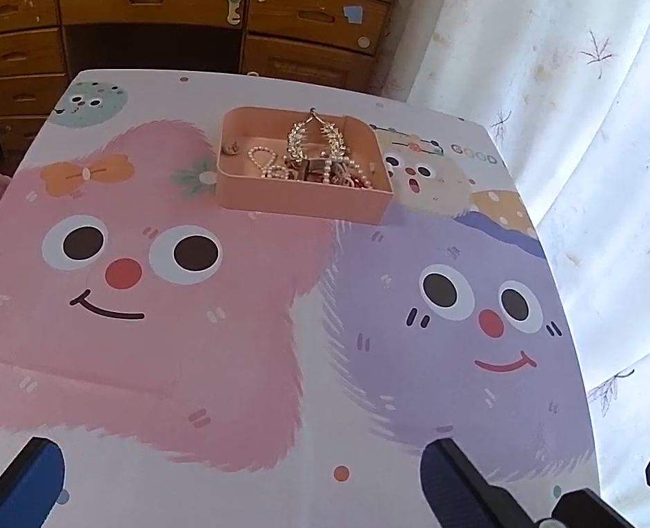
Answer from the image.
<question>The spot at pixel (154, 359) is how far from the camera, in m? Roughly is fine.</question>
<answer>0.32m</answer>
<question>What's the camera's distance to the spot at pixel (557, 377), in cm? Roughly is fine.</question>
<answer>41cm</answer>
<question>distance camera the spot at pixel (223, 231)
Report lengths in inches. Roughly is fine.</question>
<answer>16in</answer>
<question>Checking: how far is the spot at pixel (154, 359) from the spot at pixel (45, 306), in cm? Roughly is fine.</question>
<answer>12cm</answer>
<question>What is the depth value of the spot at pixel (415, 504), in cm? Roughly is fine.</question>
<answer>30cm</answer>
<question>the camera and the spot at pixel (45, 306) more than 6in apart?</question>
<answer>Yes</answer>
